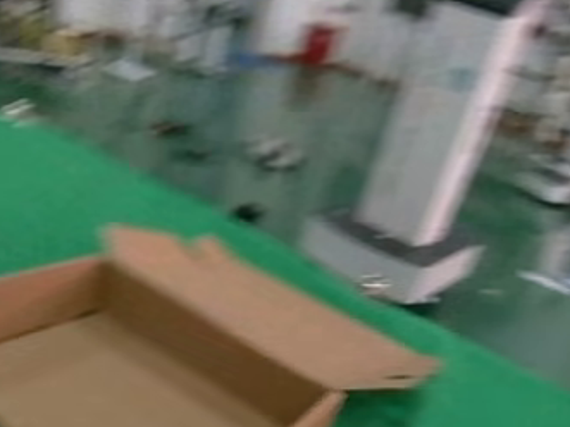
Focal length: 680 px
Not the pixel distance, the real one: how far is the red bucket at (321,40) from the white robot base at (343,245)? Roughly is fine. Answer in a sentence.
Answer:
The straight-line distance between the red bucket at (321,40) and the white robot base at (343,245) is 4.35 meters.
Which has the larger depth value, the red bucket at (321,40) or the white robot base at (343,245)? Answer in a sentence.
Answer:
Measured from the camera, the farther of the red bucket at (321,40) and the white robot base at (343,245) is the red bucket.
